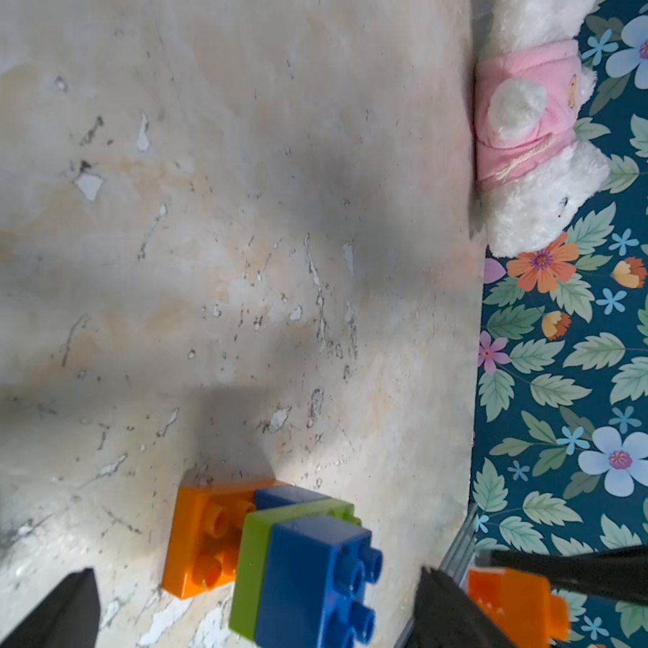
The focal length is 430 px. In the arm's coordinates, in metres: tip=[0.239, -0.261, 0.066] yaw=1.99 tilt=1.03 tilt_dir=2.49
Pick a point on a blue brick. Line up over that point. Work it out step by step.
Blue brick: at (325, 561)
Going straight down, the gripper lands at: (112, 529)
Gap right in the image ≈ 0.025 m
Gap up in the image ≈ -0.003 m
Image right, in the arm's axes = (cos(yaw), sin(yaw)) = (cos(1.99), sin(1.99)) = (-0.407, 0.913)
Image up, in the arm's axes = (-sin(yaw), cos(yaw)) = (-0.913, -0.407)
Move = gap right × image right + gap up × image up = 0.025 × (-0.407, 0.913) + (-0.003) × (-0.913, -0.407) = (-0.007, 0.024) m
New position = tip + move = (0.239, -0.261) + (-0.007, 0.024) = (0.232, -0.237) m
Length of the move = √((-0.007)² + 0.024²) = 0.025 m
Lined up to begin with (within 0.02 m)? 0.025 ≥ 0.02, so no
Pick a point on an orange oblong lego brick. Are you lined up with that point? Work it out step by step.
Orange oblong lego brick: at (209, 513)
Going straight down, the gripper lands at: (112, 529)
Gap right in the image ≈ 0.029 m
Gap up in the image ≈ -0.003 m
Image right, in the arm's axes = (cos(yaw), sin(yaw)) = (cos(1.99), sin(1.99)) = (-0.407, 0.913)
Image up, in the arm's axes = (-sin(yaw), cos(yaw)) = (-0.913, -0.407)
Move = gap right × image right + gap up × image up = 0.029 × (-0.407, 0.913) + (-0.003) × (-0.913, -0.407) = (-0.009, 0.028) m
New position = tip + move = (0.239, -0.261) + (-0.009, 0.028) = (0.230, -0.233) m
Length of the move = √((-0.009)² + 0.028²) = 0.029 m
Lined up (within 0.02 m)? 0.029 ≥ 0.02, so no
